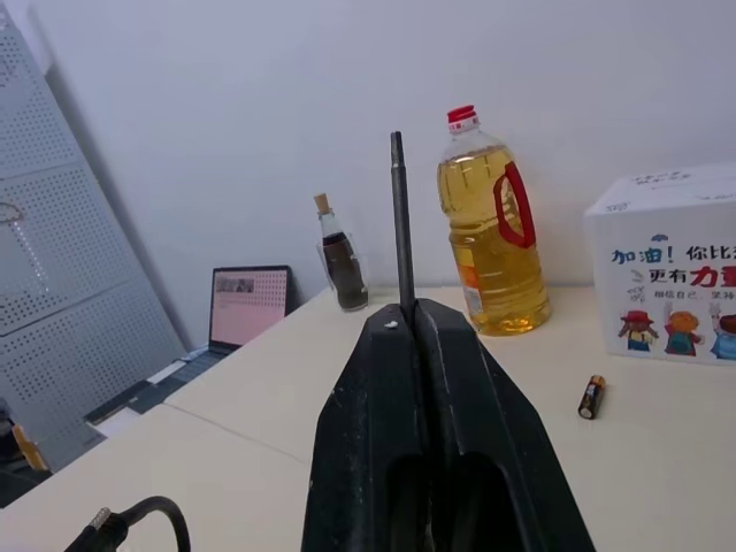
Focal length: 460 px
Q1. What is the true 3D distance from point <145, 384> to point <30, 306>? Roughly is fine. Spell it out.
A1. Three hundred seventy-five millimetres

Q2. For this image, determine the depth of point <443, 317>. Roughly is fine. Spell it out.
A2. Eighty-five millimetres

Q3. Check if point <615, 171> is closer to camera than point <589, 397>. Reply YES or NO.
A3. NO

